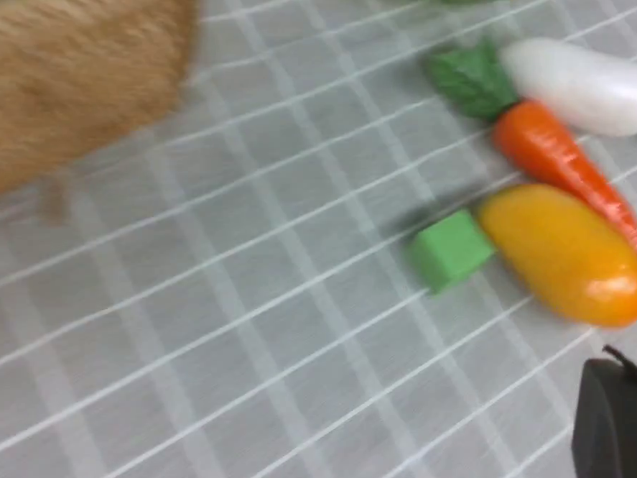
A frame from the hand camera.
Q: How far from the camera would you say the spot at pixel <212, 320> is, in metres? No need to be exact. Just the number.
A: 0.37
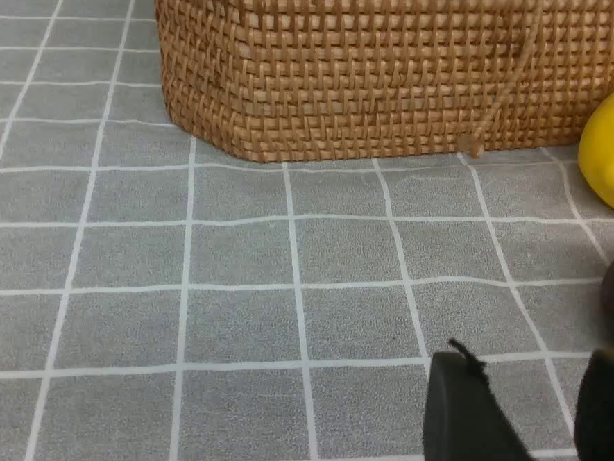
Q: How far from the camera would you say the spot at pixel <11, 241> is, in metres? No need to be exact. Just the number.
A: 0.27
